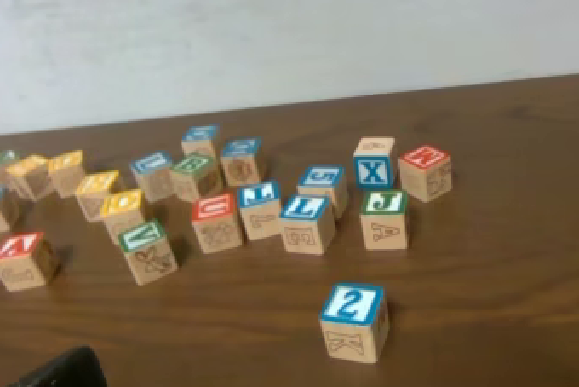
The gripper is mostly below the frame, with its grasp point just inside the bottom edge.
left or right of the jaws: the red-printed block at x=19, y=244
left
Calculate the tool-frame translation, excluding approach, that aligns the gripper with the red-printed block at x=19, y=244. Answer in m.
0.255 metres left; 0.136 metres down
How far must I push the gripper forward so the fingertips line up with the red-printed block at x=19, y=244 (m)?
0.270 metres
